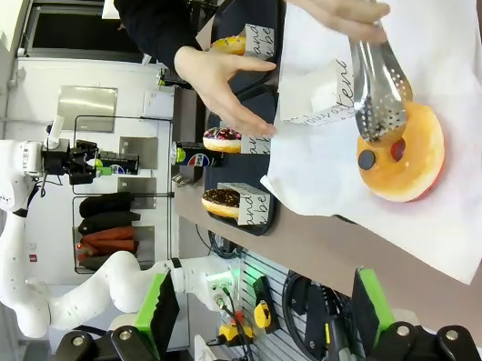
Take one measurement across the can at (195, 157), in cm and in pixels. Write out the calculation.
Physical size ≈ 5.3 cm
Endpoints: (195, 167), (197, 143)
Size in the image = √((197 − 195)² + (167 − 143)²) = 24 px
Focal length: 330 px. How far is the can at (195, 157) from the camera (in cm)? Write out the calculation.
Distance = focal length × physical size / size in the image = 330 × 5.3 / 24 = 72.9 cm
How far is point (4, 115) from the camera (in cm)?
269.9
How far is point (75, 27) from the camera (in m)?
3.081
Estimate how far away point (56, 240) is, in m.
3.201
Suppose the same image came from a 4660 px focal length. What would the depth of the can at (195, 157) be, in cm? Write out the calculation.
Distance = focal length × physical size / size in the image = 4660 × 5.3 / 24 = 1029.1 cm
